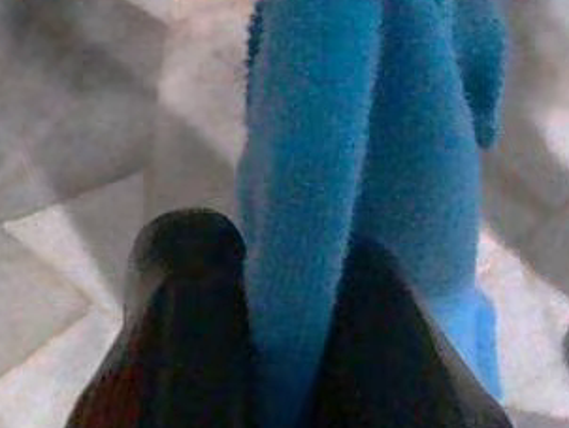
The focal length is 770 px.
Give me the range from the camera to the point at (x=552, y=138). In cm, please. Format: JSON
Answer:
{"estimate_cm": 79.1}
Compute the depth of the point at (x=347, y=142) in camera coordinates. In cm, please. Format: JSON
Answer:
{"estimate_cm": 6.9}
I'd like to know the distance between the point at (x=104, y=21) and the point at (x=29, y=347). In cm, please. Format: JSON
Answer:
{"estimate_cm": 39.5}
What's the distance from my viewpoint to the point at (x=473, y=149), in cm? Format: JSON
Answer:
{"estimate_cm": 10.0}
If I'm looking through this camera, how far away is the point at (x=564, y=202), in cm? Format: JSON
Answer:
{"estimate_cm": 76.2}
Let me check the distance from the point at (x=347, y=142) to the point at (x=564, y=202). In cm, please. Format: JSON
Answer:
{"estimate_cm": 74.1}
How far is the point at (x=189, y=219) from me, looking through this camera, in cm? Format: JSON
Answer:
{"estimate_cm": 8.3}
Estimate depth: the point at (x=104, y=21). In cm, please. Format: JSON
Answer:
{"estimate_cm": 88.6}
